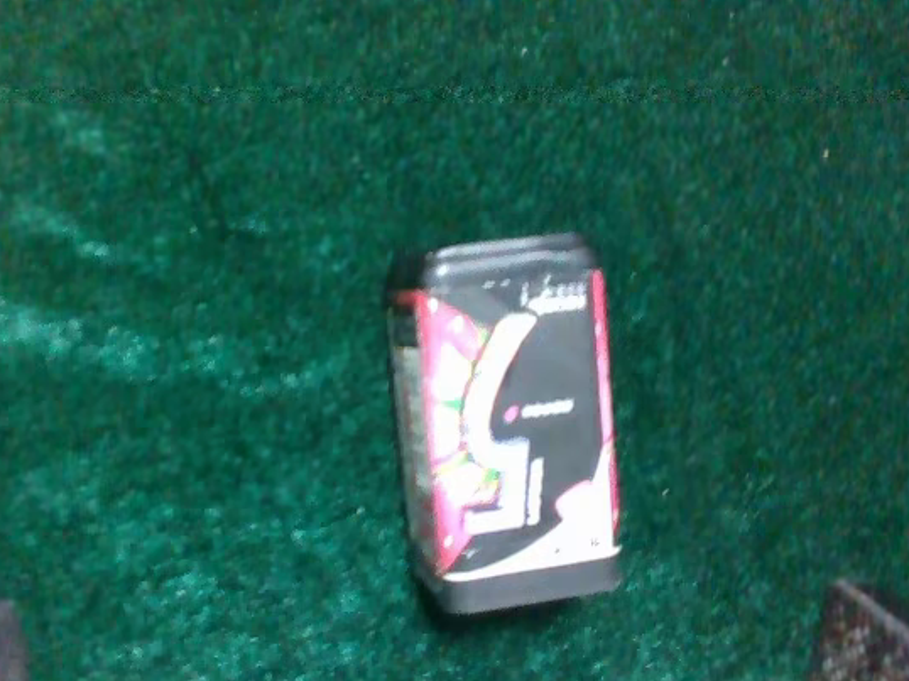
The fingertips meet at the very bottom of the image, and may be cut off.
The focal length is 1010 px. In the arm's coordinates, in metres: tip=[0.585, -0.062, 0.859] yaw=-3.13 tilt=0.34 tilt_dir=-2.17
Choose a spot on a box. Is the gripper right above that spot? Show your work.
Box: pixel (514, 426)
Going straight down, the gripper lands at: (294, 469)
Gap right in the picture ≈ 0.043 m
Gap up in the picture ≈ 0.016 m
Picture right, in the arm's axes = (cos(yaw), sin(yaw)) = (cos(-3.13), sin(-3.13)) = (-1.000, -0.012)
Picture up, in the arm's axes = (-sin(yaw), cos(yaw)) = (0.012, -1.000)
Move = gap right × picture right + gap up × picture up = 0.043 × (-1.000, -0.012) + 0.016 × (0.012, -1.000) = (-0.043, -0.017) m
Goal = tip + move = (0.585, -0.062) + (-0.043, -0.017) = (0.542, -0.079) m
Length of the move = √((-0.043)² + (-0.017)²) = 0.046 m
Lined up (within 0.02 m)? 0.046 ≥ 0.02, so no
